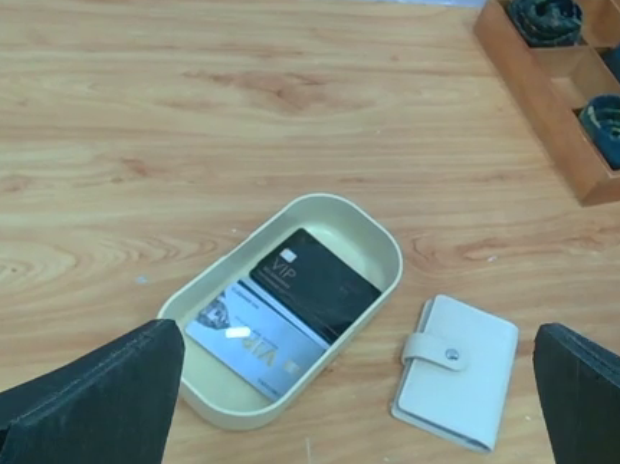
Is the brown wooden compartment box at (554, 76) on the right-hand or left-hand side of the white credit card in this picture? -> Right
Is the width of the card holder at (461, 345) over 3 centimetres? -> Yes
Is the width of the white credit card greater than 10 centimetres? -> No
Compared with the card holder at (461, 345), which side is the tray at (225, 400) on in the image, left or right? -> Left
